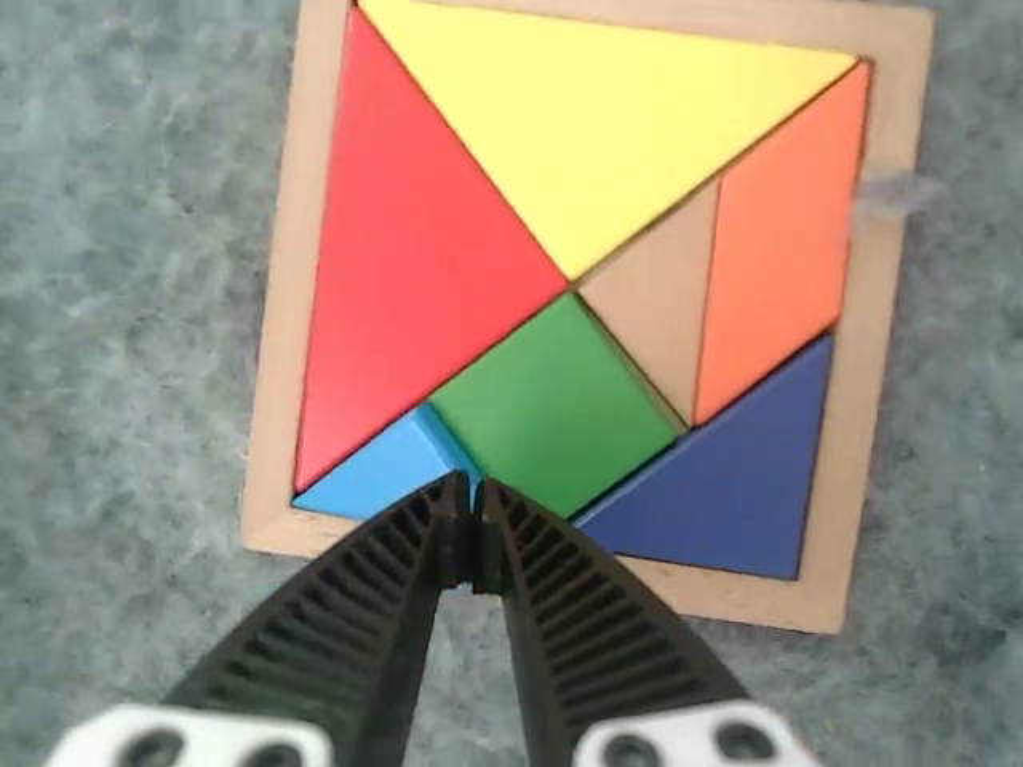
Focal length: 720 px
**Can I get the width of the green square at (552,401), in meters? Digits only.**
0.039

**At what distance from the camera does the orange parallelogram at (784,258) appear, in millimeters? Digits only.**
149

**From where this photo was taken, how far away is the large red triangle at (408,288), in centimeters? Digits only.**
15.4

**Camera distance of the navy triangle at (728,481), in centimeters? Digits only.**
15.1

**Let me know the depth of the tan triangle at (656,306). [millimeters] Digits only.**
151

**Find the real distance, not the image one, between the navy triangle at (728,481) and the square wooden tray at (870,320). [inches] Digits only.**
1.7

